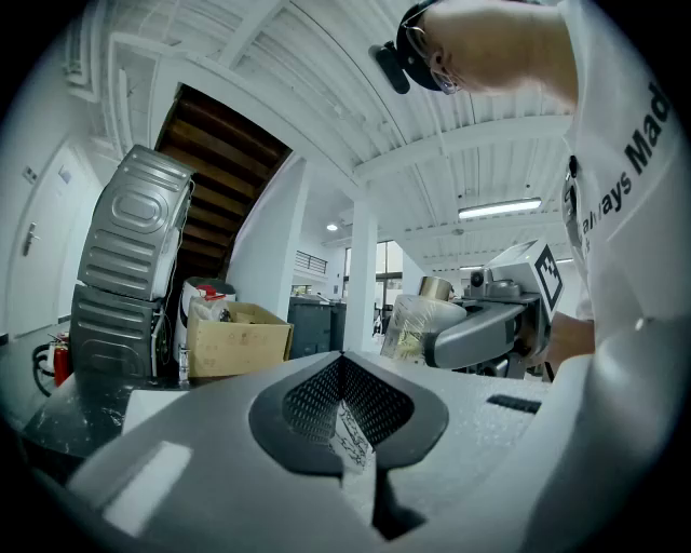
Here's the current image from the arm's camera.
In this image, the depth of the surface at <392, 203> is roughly 244 cm.
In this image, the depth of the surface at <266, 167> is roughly 150 cm.
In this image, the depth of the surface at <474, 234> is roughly 296 cm.
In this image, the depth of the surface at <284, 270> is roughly 119 cm.
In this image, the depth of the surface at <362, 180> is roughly 178 cm.
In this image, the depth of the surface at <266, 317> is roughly 115 cm.
